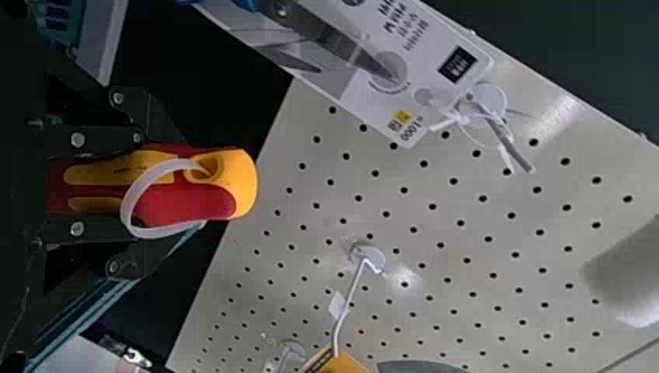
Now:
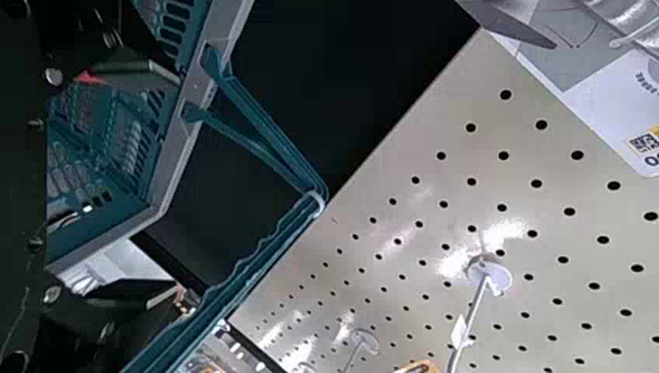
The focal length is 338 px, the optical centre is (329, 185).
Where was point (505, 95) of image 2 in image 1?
[332, 110]
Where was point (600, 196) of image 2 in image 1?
[419, 174]
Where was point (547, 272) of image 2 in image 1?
[407, 243]
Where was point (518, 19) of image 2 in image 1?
[294, 56]
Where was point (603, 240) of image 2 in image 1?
[433, 207]
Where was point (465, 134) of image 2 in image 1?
[314, 145]
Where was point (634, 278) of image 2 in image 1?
[462, 232]
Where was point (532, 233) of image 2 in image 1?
[386, 214]
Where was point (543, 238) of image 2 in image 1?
[394, 216]
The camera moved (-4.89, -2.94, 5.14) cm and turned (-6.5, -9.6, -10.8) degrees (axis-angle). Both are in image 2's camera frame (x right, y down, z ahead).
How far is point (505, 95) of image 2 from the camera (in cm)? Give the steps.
Match in image 1: (332, 110)
Lens distortion: small
Without the rotation = (332, 110) rotated by (6.5, 9.6, 10.8) degrees = (409, 74)
Disparity in x = 409 - 505 = -96 px
Pixels from centre = 409 - 329 = 80 px
Depth = (focal length · move right - pixels from centre · move ahead) / disparity = (338 · (-4.89) - 80 · 5.14) / (-96) = (-1652.82 - 411.2) / (-96) = -2064.02 / (-96) = 21.5 cm
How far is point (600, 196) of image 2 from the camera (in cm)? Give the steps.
Match in image 1: (419, 174)
Lens distortion: small
Without the rotation = (419, 174) rotated by (6.5, 9.6, 10.8) degrees = (488, 158)
Disparity in x = 488 - 600 = -112 px
Pixels from centre = 488 - 329 = 159 px
Depth = (focal length · move right - pixels from centre · move ahead) / disparity = (338 · (-4.89) - 159 · 5.14) / (-112) = (-1652.82 - 817.26) / (-112) = -2470.08 / (-112) = 22.1 cm
